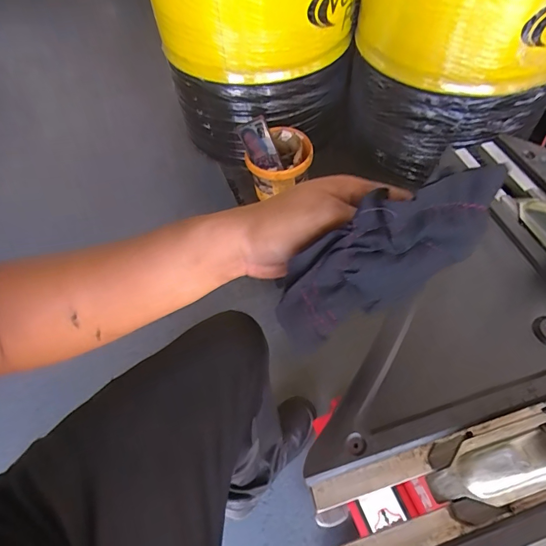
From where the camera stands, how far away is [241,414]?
1.656 ft

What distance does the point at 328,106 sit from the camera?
1.12 meters

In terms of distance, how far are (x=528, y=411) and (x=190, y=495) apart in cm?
34.6

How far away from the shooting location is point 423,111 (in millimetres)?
1007

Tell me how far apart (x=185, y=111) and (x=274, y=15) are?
41.4 cm

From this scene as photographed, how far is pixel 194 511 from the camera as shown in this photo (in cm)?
41.6

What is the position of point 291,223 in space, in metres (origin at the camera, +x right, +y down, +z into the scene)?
(0.012, -0.033, 0.257)

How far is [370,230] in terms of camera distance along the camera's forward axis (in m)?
0.25

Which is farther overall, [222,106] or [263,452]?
[222,106]

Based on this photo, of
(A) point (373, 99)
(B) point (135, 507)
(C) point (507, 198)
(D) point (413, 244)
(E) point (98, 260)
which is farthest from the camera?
(A) point (373, 99)

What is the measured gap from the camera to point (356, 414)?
341 mm

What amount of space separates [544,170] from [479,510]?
1.358ft

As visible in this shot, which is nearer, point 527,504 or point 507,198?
point 527,504

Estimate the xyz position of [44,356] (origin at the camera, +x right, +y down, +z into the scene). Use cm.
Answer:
(-19.2, 7.1, 32.8)

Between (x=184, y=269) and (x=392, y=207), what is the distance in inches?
6.16

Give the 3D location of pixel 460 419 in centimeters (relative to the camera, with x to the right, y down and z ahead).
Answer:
(16.2, 12.7, 33.5)

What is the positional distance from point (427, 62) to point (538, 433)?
0.95m

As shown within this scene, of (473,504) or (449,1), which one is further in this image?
(449,1)

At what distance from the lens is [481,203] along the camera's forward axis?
256mm

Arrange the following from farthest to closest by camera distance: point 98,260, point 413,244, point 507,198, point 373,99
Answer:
point 373,99 → point 507,198 → point 98,260 → point 413,244

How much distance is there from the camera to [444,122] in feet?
3.25

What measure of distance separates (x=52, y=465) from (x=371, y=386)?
351mm

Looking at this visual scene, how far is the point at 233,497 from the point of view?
2.458 ft
